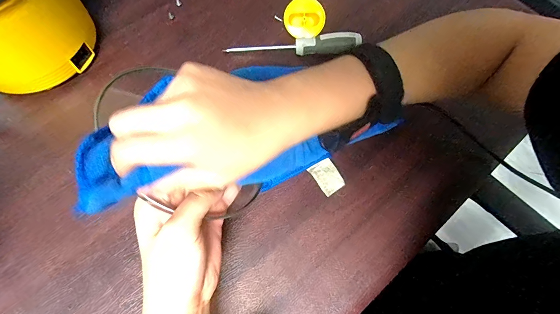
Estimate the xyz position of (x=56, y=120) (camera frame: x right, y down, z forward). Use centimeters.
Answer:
(-29.0, -4.7, 38.3)

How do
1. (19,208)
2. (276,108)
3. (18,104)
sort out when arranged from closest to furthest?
(276,108) < (19,208) < (18,104)

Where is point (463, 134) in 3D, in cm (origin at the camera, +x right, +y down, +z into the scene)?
(22.2, -2.7, 35.5)

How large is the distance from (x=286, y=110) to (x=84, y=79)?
33.3 centimetres

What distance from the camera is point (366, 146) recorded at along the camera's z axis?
1.177 ft

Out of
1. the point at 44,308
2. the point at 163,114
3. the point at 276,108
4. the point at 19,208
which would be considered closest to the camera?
the point at 163,114

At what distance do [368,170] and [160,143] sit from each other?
0.833 ft

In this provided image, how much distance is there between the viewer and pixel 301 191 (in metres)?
0.34

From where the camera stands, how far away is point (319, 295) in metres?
0.30

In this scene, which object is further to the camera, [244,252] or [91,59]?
[91,59]

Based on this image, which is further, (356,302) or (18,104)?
(18,104)

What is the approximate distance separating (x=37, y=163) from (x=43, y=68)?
117 millimetres

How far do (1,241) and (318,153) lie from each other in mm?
360

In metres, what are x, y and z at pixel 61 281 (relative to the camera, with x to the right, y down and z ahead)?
(-0.222, 0.127, 0.299)

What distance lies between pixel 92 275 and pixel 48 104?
0.779 feet

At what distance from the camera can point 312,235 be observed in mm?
324

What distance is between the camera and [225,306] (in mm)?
293

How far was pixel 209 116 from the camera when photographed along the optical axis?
18.8 centimetres

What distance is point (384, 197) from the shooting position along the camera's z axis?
34.7 centimetres

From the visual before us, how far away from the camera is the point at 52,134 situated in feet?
1.24

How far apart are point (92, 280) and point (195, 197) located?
0.596 ft

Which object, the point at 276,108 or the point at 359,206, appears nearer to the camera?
the point at 276,108

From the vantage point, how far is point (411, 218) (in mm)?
343
